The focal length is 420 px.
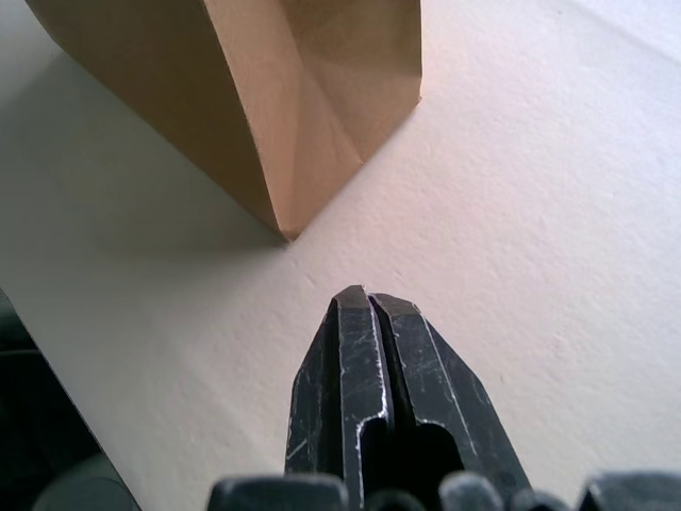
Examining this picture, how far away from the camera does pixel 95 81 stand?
24.1 cm

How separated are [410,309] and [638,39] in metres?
0.228

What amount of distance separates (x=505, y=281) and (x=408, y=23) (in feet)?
0.350

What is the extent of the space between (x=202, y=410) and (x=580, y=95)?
22.6cm

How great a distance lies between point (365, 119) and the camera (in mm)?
172

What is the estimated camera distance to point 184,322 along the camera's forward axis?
0.590 ft

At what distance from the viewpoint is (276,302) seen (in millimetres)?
177

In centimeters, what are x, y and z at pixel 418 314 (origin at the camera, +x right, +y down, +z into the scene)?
(1.5, 1.1, 7.7)

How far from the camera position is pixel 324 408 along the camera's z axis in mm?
61

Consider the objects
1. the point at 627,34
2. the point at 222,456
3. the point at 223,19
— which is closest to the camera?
the point at 223,19

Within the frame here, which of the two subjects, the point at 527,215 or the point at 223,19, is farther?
the point at 527,215

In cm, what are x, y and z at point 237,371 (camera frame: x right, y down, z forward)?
(-3.9, 4.7, 17.0)

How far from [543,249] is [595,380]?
0.054 meters

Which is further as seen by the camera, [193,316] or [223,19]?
[193,316]

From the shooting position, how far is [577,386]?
0.501 feet

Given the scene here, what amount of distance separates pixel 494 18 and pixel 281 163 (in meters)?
0.162

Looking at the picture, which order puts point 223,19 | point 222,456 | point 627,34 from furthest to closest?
1. point 627,34
2. point 222,456
3. point 223,19

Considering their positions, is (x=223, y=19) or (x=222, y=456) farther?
(x=222, y=456)

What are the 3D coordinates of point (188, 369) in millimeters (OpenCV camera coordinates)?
(-60, 48, 173)

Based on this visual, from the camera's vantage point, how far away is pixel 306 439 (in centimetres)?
5.9

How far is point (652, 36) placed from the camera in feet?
0.692

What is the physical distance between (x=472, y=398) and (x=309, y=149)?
115 mm

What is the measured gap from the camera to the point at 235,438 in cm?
16.2
